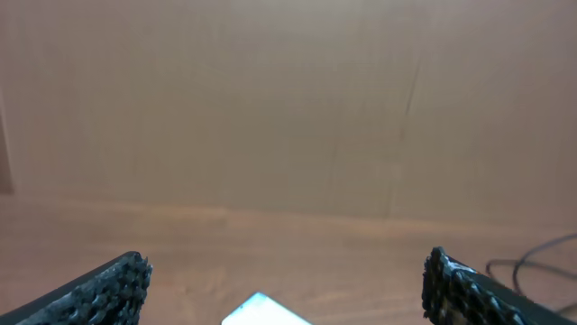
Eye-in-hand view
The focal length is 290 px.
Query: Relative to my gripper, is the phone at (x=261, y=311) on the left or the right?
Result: left
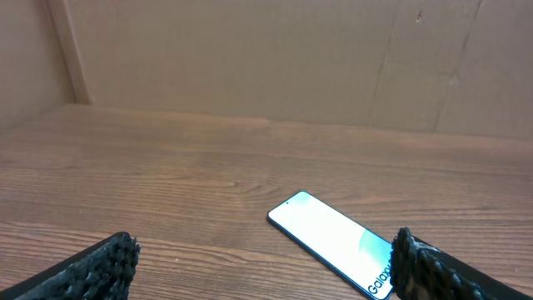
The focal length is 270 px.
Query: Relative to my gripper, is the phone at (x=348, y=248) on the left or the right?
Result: right
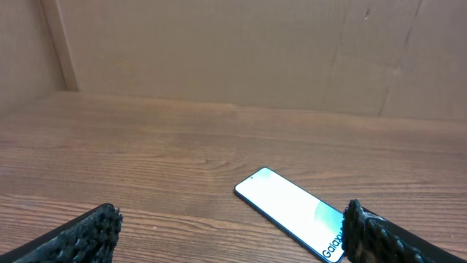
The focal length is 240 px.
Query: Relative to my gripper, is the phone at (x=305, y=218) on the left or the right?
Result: right
